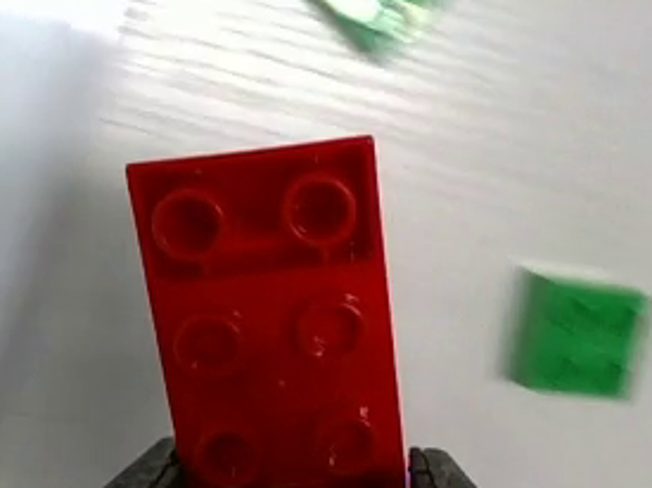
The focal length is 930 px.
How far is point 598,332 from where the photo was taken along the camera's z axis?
0.260 metres

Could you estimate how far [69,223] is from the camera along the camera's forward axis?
24.4cm

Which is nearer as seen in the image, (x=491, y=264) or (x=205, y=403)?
(x=205, y=403)

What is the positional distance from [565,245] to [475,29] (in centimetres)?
6.7

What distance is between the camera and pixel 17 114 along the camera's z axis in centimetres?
23.6

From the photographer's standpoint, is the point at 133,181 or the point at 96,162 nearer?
the point at 133,181

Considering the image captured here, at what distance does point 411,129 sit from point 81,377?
0.112 meters

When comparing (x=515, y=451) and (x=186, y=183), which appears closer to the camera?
(x=186, y=183)

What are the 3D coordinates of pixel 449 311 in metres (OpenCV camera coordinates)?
(0.036, 0.020, 0.270)

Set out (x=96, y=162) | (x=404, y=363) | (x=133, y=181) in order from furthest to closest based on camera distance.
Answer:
(x=404, y=363) → (x=96, y=162) → (x=133, y=181)

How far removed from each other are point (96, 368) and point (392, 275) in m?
0.086

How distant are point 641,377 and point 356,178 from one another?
197mm

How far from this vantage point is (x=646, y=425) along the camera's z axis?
11.42 inches

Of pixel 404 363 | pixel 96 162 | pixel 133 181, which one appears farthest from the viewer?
pixel 404 363

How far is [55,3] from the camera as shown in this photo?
0.767 feet

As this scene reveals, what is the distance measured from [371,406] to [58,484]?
0.518 ft

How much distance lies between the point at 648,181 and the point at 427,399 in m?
0.091

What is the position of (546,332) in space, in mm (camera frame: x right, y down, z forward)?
(61, 25, 257)

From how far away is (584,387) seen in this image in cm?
26.3

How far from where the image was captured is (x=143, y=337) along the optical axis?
0.829 ft

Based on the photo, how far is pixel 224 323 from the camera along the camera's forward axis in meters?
0.120

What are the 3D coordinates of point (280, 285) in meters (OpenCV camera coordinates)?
(-0.006, 0.006, 0.121)

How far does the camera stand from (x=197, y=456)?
12.3cm
